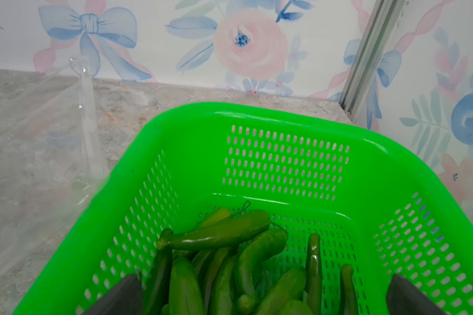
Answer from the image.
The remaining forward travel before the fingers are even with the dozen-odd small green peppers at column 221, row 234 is 94 mm.
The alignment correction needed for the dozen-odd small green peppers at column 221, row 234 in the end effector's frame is 43 mm left and 69 mm down.
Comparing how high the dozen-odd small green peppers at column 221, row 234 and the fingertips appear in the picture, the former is higher.
